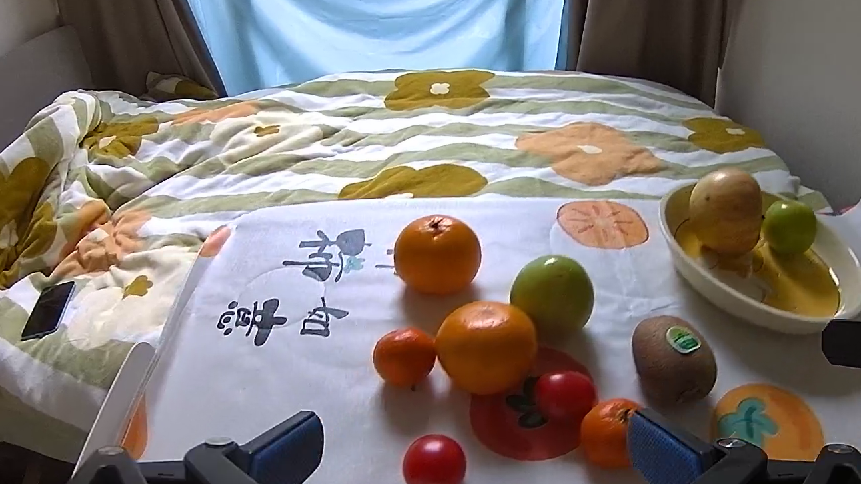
How much is the width of the orange near (485,345)? No need to be exact. Tell me briefly.
=> The orange near (485,345): about 6 centimeters.
What's the distance between the kiwi near (674,359) and the phone near (51,302)? No need to be exact. Tell me briefly.
=> roughly 90 centimeters
Let me know the depth of the phone. No need to be exact. Tell me briefly.
=> Around 61 centimeters.
